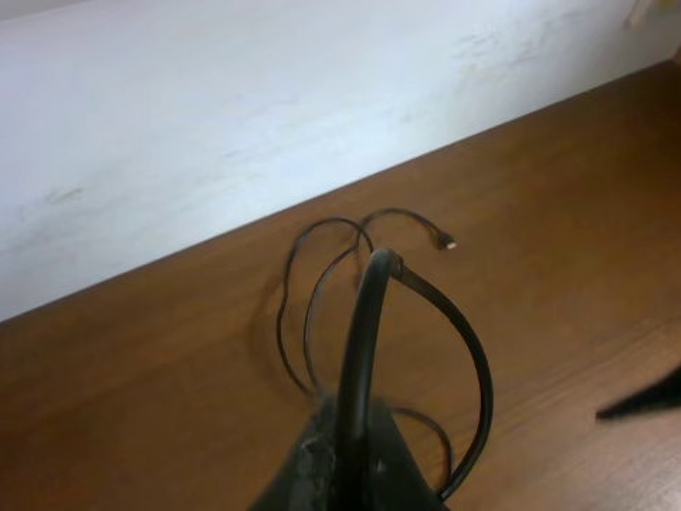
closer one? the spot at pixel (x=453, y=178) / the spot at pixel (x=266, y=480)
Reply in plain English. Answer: That's the spot at pixel (x=266, y=480).
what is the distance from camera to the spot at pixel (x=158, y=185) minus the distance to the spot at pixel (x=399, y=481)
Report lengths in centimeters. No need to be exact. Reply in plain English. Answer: 49 centimetres more distance.
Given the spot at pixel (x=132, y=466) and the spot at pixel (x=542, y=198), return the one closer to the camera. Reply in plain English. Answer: The spot at pixel (x=132, y=466) sits closer.
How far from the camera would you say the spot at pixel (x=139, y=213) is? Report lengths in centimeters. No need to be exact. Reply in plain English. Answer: It's about 58 centimetres away.
